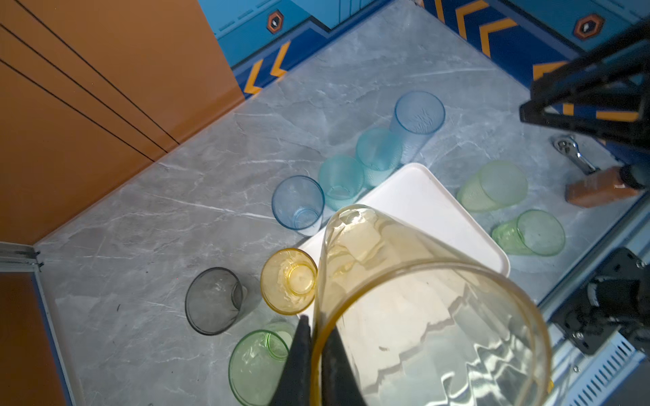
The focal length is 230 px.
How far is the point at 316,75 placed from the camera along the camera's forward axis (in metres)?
0.60

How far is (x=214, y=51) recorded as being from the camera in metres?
0.48

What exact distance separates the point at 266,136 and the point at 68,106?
346 mm

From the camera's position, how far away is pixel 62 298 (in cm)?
47.3

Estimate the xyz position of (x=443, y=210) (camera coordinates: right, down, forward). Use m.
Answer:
(0.262, 0.022, 0.471)

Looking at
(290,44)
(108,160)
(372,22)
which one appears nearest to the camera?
(108,160)

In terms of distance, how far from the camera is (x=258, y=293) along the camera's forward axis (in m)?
0.45

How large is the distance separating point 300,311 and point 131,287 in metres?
0.40

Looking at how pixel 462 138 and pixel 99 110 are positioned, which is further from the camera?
pixel 462 138

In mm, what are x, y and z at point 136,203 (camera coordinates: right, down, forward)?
(-414, 10, 524)

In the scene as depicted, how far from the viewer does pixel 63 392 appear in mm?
427

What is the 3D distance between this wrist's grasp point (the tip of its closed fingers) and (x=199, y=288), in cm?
30.0

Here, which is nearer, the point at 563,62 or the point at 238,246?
the point at 238,246

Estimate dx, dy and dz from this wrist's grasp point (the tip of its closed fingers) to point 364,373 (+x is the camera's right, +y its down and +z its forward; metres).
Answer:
(0.024, 0.027, 0.015)

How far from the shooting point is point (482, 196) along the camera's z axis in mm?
390

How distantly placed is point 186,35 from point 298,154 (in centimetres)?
29.5

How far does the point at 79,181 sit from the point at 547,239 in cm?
91.1

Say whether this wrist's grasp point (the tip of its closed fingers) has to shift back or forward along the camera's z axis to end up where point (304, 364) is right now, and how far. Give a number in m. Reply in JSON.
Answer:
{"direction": "back", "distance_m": 0.027}

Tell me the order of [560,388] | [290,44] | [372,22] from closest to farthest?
[560,388], [290,44], [372,22]

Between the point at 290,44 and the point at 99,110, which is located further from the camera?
the point at 290,44

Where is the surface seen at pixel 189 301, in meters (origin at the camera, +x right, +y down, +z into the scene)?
(-0.181, 0.136, 0.322)

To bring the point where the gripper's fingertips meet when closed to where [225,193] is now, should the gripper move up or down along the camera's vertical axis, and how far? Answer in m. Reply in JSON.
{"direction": "up", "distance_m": 0.062}

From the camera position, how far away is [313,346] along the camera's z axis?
7.7 centimetres

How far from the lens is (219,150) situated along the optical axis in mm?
551

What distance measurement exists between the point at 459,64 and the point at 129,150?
820 millimetres

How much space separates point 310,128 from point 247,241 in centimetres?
28.8

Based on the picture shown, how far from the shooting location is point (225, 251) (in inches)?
18.90
